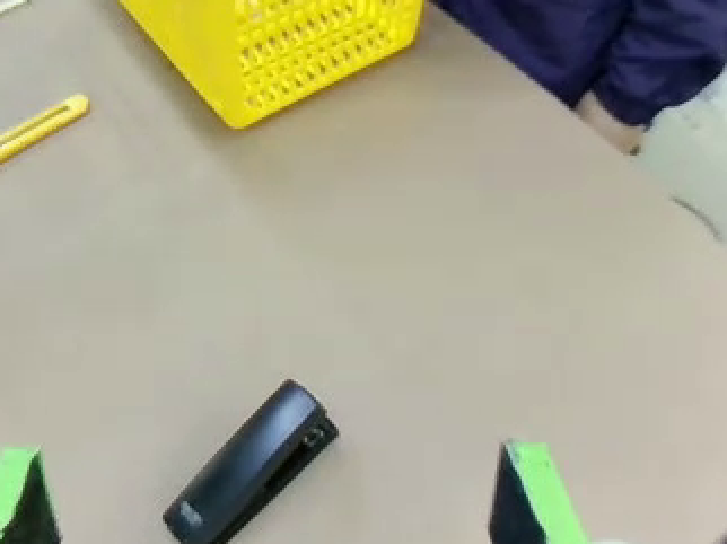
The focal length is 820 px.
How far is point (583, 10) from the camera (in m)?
0.737
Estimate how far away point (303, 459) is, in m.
0.475
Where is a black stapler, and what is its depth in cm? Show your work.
Location: (290, 427)
Opposite edges: (179, 540), (316, 403)
Span in pixels = √((316 - 179)² + (540 - 403)²) = 194 px
Real span ≈ 11.2 cm
Depth = focal length × real span / span in pixels = 820 × 11.2 / 194 = 47.3 cm
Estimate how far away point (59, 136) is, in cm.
70.2
